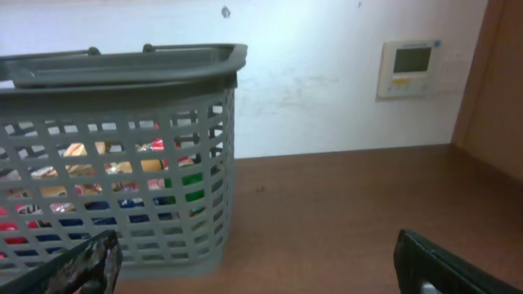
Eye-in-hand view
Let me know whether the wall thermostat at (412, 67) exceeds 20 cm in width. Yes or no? no
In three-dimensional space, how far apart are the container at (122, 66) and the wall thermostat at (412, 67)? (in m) 0.596
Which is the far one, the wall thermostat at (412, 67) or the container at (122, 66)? wall thermostat
